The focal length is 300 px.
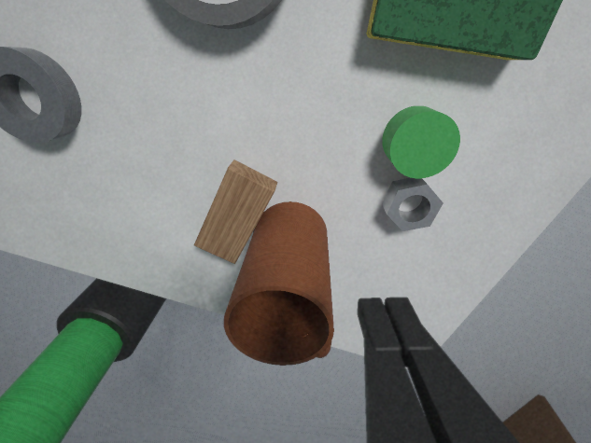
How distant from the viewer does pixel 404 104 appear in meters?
0.23

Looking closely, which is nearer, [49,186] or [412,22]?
[412,22]

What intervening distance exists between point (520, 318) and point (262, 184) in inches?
68.24

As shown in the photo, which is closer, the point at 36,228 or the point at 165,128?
the point at 165,128

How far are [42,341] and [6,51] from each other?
217.9 centimetres

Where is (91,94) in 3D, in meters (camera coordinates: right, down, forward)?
(-0.161, -0.100, 0.234)

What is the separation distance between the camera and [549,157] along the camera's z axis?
23.7 centimetres

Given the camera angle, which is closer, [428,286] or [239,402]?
[428,286]

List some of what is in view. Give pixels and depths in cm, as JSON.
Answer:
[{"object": "block", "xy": [235, 211], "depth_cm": 25.0}, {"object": "mug", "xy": [288, 267], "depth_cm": 18.4}, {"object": "cylinder", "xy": [421, 141], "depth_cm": 20.9}, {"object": "nut", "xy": [417, 214], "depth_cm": 25.6}]

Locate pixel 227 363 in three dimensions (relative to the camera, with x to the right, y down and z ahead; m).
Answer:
(-0.400, 0.830, 1.752)

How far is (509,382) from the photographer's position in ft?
5.55

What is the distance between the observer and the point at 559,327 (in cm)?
147.7

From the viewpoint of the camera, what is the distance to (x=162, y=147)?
0.824ft

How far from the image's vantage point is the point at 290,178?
0.26 metres

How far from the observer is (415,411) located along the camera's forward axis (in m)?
0.07

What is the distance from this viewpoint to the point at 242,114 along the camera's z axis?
9.24 inches

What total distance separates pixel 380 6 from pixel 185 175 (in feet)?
0.63

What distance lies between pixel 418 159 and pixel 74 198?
0.995 feet
